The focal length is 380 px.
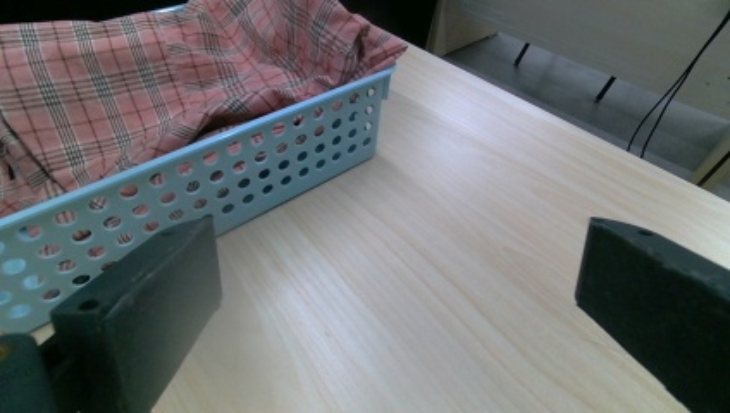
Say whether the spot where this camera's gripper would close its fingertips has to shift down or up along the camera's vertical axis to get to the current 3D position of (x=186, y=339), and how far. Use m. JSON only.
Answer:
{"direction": "down", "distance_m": 0.021}

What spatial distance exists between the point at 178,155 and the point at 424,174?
186 mm

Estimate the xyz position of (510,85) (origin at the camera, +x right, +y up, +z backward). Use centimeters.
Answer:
(66.3, 54.9, -169.4)

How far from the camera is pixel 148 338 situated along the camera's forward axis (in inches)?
2.54

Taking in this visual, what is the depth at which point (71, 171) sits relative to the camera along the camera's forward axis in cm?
25.0

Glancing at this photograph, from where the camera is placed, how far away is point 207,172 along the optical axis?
0.714 ft

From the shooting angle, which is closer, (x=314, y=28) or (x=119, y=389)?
(x=119, y=389)

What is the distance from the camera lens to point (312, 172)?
28.1cm

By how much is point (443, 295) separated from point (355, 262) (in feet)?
0.20

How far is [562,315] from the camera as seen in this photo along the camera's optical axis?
0.23 m

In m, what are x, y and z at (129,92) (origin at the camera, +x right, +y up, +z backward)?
(-0.178, 0.087, -0.283)

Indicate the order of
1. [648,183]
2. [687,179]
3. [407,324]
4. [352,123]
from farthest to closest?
[687,179], [648,183], [352,123], [407,324]

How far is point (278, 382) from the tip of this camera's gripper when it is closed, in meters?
0.13

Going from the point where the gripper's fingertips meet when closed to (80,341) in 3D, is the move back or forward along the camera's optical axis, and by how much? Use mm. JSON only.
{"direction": "back", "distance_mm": 57}

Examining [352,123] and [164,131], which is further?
[352,123]

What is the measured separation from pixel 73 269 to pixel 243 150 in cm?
11.3

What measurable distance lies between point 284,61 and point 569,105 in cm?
162.0

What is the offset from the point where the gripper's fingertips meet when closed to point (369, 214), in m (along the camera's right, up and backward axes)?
(-0.005, 0.000, -0.166)

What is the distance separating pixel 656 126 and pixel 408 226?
1667 millimetres

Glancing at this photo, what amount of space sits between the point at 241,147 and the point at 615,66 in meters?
1.49

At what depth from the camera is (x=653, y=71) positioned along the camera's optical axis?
3.960 ft

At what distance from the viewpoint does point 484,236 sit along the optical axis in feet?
0.87

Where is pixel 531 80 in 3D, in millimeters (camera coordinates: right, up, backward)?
(767, 580, -1714)

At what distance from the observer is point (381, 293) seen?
0.769ft

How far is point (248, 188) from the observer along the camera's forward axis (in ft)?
0.82

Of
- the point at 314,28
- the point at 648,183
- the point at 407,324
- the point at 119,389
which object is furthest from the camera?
the point at 648,183

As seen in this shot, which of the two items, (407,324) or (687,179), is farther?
(687,179)
